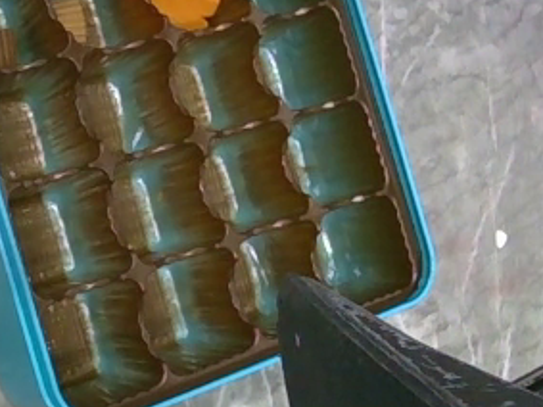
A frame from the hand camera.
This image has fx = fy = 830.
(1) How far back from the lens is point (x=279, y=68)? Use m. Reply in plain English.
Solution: Depth: 0.376 m.
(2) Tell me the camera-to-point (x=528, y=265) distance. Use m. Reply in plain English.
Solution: Looks like 0.500 m.
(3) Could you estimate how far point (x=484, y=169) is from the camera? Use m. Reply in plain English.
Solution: 0.490 m from the camera.
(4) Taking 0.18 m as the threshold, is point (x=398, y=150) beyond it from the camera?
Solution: Yes.
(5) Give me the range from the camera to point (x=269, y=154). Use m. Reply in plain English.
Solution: 0.371 m.
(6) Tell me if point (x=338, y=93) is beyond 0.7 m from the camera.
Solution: No.
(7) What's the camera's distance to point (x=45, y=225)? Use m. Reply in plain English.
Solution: It's roughly 0.329 m from the lens.
